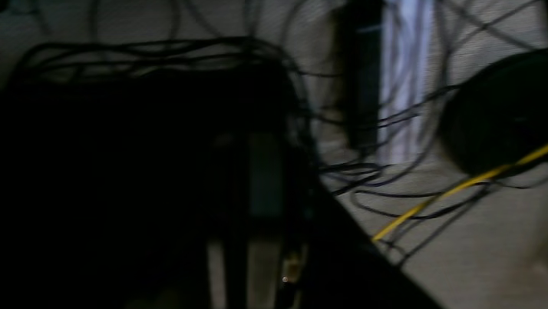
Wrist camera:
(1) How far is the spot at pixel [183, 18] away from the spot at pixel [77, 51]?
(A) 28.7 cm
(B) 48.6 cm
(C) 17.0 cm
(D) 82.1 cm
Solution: (C)
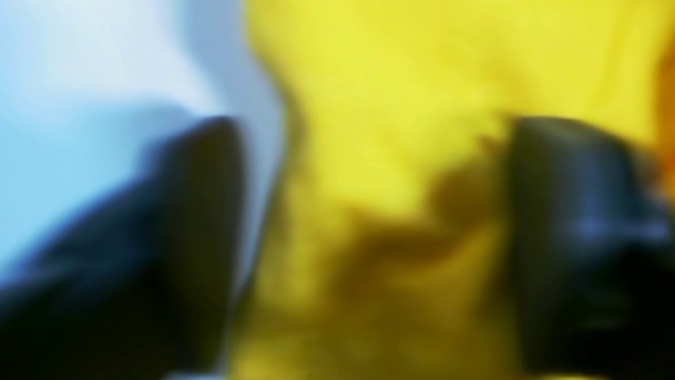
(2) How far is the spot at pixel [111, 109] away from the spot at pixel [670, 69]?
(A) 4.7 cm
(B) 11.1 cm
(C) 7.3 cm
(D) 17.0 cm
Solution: (B)
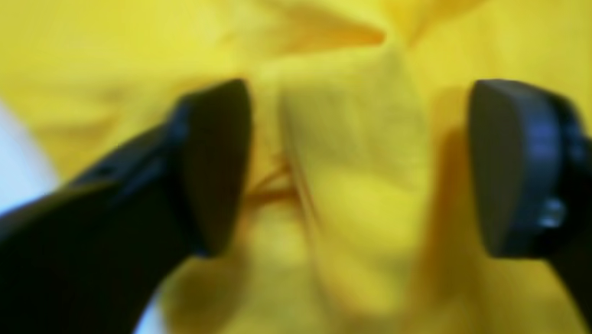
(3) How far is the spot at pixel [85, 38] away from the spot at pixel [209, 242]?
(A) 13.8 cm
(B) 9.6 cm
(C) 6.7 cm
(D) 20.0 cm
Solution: (B)
